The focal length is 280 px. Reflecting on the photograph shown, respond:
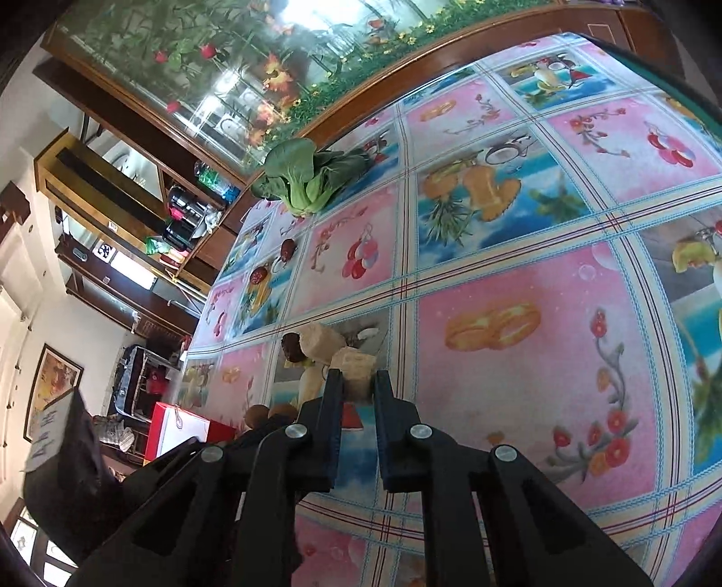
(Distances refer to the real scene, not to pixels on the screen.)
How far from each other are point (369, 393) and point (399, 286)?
95 millimetres

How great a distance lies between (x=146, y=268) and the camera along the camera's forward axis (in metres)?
1.859

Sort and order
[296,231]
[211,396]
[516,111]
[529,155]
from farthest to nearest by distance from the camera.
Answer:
[296,231]
[211,396]
[516,111]
[529,155]

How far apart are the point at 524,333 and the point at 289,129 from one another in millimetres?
1312

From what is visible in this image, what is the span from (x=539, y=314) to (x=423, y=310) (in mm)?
72

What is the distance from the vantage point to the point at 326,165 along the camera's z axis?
1.010 feet

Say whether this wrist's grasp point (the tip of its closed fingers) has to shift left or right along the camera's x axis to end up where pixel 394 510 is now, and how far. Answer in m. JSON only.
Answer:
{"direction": "right", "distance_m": 0.018}

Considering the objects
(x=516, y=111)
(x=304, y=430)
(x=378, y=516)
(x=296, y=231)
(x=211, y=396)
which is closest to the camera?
(x=304, y=430)

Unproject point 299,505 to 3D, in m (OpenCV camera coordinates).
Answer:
(-0.040, 0.136, 0.152)

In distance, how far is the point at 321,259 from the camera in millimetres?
285

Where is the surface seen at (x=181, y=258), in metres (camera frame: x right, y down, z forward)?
(-1.246, -0.332, 1.658)

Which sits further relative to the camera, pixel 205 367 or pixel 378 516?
pixel 205 367

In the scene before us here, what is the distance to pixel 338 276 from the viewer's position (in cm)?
24.7

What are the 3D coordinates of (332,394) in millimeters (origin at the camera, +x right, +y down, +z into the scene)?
(-9, 33, 101)

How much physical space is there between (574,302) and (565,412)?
5.3 centimetres

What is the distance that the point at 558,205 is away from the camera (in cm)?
13.1

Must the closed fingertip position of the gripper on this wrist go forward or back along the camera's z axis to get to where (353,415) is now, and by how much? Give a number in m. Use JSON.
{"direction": "forward", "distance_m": 0.036}

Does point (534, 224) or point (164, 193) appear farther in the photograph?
point (164, 193)

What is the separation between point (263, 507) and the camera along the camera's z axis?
0.049 m

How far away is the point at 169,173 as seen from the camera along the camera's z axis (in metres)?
1.201

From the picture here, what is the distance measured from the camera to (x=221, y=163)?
1197 mm

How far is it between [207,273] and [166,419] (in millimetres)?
1896

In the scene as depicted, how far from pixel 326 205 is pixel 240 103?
1.131 metres

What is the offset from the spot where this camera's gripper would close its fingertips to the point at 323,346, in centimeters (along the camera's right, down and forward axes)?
(-2.4, -1.0, 5.2)

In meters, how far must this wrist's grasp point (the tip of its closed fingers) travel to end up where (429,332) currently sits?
0.054

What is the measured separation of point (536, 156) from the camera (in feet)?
0.517

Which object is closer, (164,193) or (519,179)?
(519,179)
